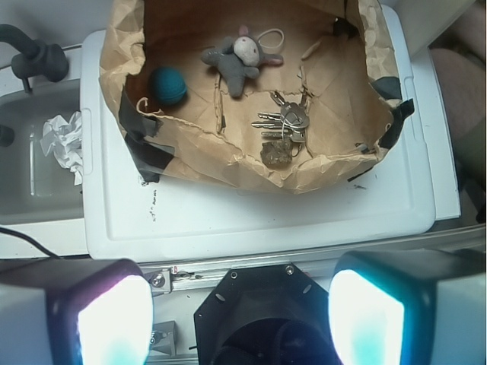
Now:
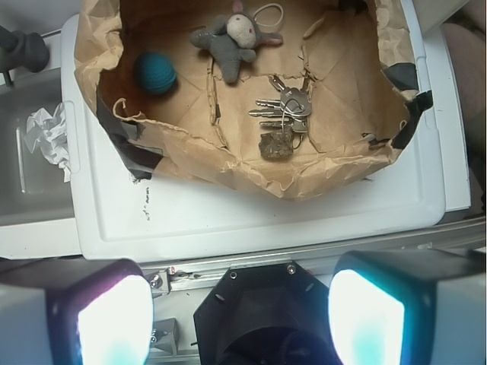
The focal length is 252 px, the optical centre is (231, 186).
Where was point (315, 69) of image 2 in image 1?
[312, 87]
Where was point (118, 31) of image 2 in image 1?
[141, 44]
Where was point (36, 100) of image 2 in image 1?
[51, 109]
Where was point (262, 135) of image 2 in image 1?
[263, 144]
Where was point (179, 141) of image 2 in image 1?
[192, 136]
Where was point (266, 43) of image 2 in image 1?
[268, 63]
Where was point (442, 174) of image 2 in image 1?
[431, 184]
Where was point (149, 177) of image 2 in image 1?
[157, 180]
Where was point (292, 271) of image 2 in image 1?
[290, 272]
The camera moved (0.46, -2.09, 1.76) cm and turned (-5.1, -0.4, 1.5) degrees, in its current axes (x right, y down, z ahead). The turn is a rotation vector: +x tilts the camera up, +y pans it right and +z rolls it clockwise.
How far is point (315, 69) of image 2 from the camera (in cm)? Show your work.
Same point in image 1: (312, 87)
Lens distortion: small
Without the rotation = (312, 87) rotated by (5.1, 0.4, -1.5) degrees = (314, 58)
Shift in y = 58 - 69 = -11 px
Pixels from centre = 58 - 186 = -128 px
Depth = (focal length × move down - pixels from centre × move ahead) / shift = (252 × (-2.09) - (-128) × 1.76) / (-11) = (-526.68 - (-225.28)) / (-11) = -301.4 / (-11) = 27.4 cm
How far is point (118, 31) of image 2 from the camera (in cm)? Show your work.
Same point in image 1: (141, 44)
Lens distortion: too large to triangulate
Depth by eye ≈ 16.5 cm
